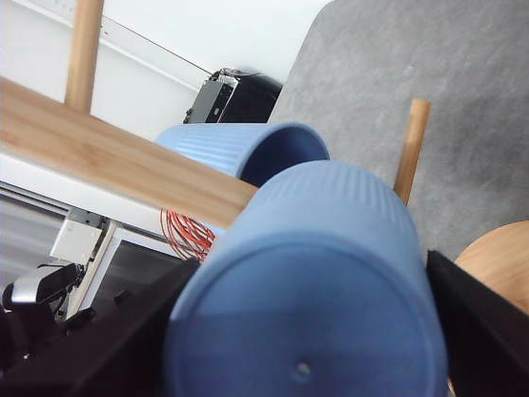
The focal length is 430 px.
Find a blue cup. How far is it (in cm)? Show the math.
Pixel: (308, 302)
Endpoints: (192, 279), (426, 279)
Size in the image = 426 − 192 = 234 px
True size ≈ 5.3 cm
Depth = focal length × true size / size in the image = 430 × 5.3 / 234 = 9.7 cm
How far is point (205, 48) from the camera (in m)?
1.77
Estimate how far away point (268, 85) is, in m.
1.80
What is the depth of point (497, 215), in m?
0.36
